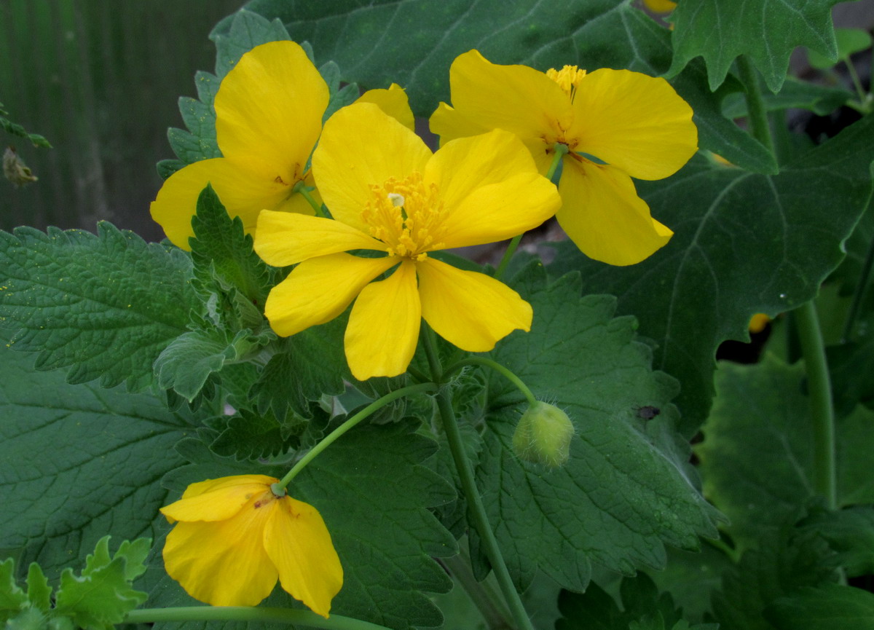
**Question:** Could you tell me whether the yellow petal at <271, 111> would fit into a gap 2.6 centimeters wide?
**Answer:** Yes.

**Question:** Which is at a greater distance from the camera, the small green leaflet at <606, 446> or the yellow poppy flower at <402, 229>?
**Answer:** The small green leaflet.

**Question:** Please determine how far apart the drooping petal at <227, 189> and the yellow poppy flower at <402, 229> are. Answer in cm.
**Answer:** 1.8 centimeters.

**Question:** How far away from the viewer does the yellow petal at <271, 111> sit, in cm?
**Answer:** 11.6 centimeters.

